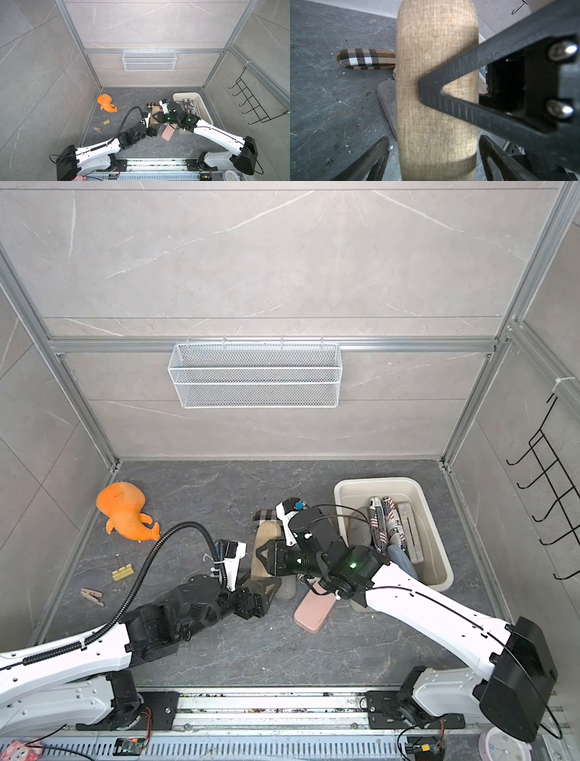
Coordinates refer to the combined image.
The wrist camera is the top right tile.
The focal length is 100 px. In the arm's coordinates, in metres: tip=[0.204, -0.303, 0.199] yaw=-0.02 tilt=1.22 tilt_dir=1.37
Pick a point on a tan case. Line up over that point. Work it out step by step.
Tan case: pixel (435, 132)
Where the gripper would land: (434, 143)
Gap right in the image ≈ -0.014 m
Gap up in the image ≈ -0.002 m
Image right, in the arm's axes = (cos(yaw), sin(yaw)) = (cos(-0.02), sin(-0.02)) = (1.000, -0.020)
Image up, in the arm's axes = (-sin(yaw), cos(yaw)) = (0.020, 1.000)
Move = gap right × image right + gap up × image up = -0.014 × (1.000, -0.020) + (-0.002) × (0.020, 1.000) = (-0.014, -0.002) m
New position = tip + move = (0.204, -0.303) + (-0.014, -0.002) = (0.190, -0.305) m
Length of the move = √((-0.014)² + (-0.002)²) = 0.014 m
Lined up already (within 0.02 m)? 0.014 < 0.02, so yes
